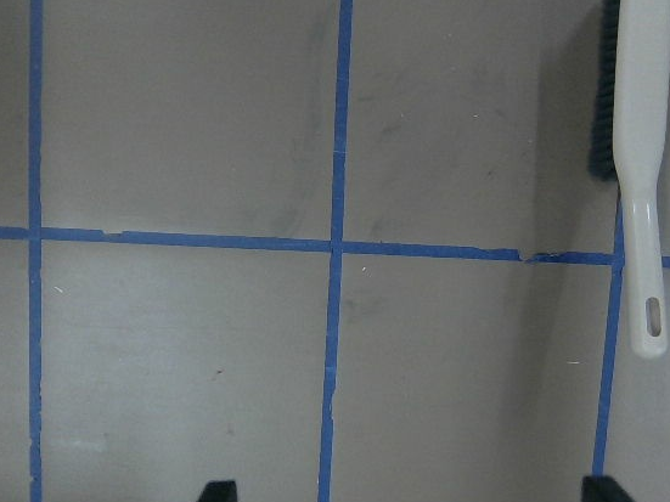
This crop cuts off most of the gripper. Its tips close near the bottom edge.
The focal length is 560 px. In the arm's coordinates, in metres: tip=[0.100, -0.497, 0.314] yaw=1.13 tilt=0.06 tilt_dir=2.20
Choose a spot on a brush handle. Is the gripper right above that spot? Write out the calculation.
Brush handle: pixel (645, 13)
Spot straight below the gripper: (370, 341)
Error right in the image ≈ 0.200 m
Error up in the image ≈ 0.244 m
Image right, in the arm's axes = (cos(yaw), sin(yaw)) = (cos(1.13), sin(1.13)) = (0.427, 0.904)
Image up, in the arm's axes = (-sin(yaw), cos(yaw)) = (-0.904, 0.427)
Move = error right × image right + error up × image up = 0.200 × (0.427, 0.904) + 0.244 × (-0.904, 0.427) = (-0.135, 0.285) m
Target = tip + move = (0.100, -0.497) + (-0.135, 0.285) = (-0.035, -0.212) m
Length of the move = √((-0.135)² + 0.285²) = 0.315 m
Lined up (within 0.02 m)? 0.315 ≥ 0.02, so no
